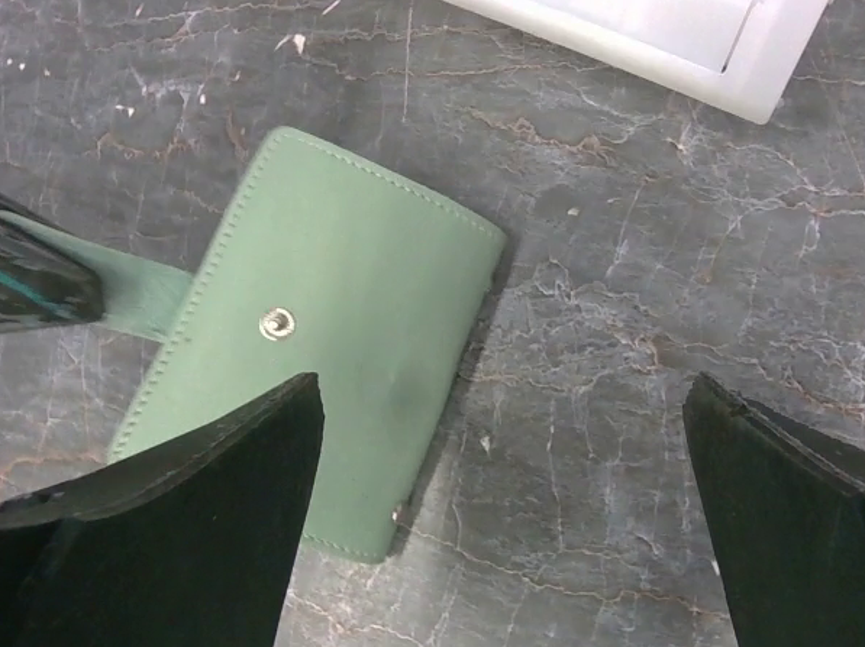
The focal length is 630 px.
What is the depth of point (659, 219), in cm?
18.9
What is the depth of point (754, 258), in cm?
18.1
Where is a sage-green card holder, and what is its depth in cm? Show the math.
Position in the image: (339, 284)
Edge pixels: (28, 221), (446, 396)
Size in pixels = √((446 − 28)² + (396 − 221)²) = 453 px
Real size ≈ 11.5 cm
Distance = focal length × real size ÷ size in pixels = 630 × 11.5 ÷ 453 = 16.0 cm
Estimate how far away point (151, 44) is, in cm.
24.1
